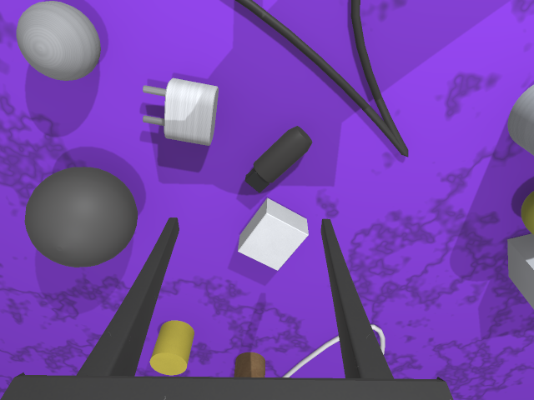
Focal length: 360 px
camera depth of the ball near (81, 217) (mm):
213
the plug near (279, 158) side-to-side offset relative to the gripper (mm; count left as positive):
-17
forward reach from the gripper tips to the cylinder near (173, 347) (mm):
41
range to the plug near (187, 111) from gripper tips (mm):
78
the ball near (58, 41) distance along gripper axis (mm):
38
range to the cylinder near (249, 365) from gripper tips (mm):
219
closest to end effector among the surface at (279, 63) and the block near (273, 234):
block near (273, 234)
